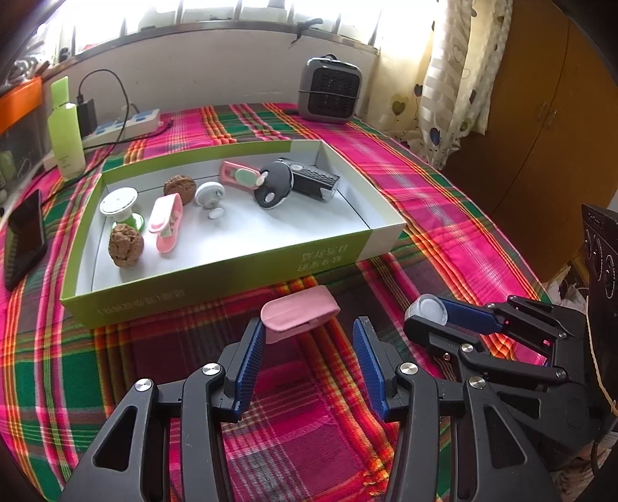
Q: need width of the pink clip at (299, 311)
(Unit: inches)
A: That'd be about 0.8 in.
Q: From the camera, how far is the white cap at (427, 309), in inches?
A: 5.7 in, roughly.
Q: Work out how far the green box at (216, 278) is from the camera's viewpoint. (Unit: inches)
A: 4.8 in, roughly.
